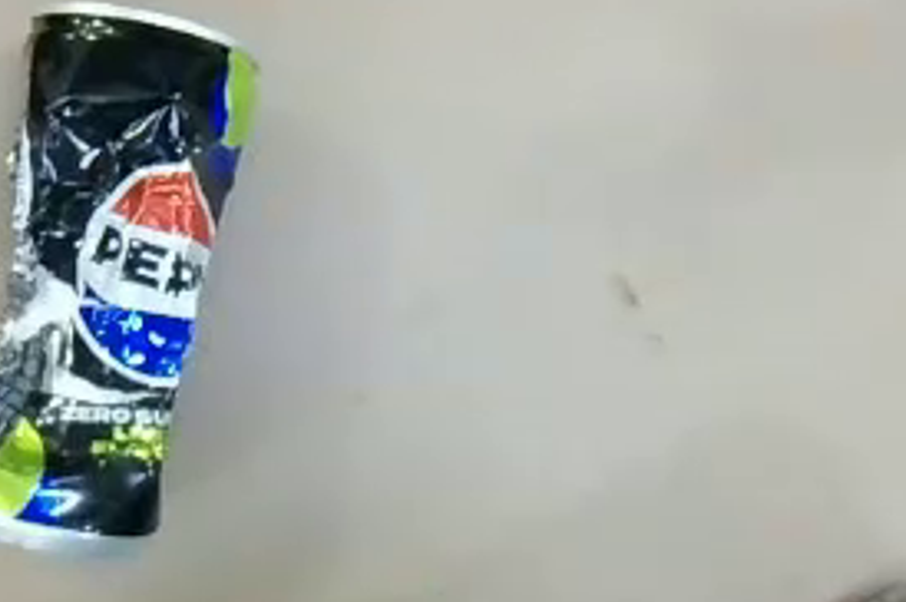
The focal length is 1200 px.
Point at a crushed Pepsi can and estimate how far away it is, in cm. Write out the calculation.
Location: (94, 322)
Edges: (33, 544), (157, 13)
Size in pixels = √((157 - 33)² + (544 - 13)²) = 545 px
Real size ≈ 11.0 cm
Depth = focal length × real size / size in pixels = 1200 × 11.0 / 545 = 24.2 cm
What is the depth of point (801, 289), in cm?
29.8
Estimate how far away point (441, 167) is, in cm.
28.8
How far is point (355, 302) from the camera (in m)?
0.29
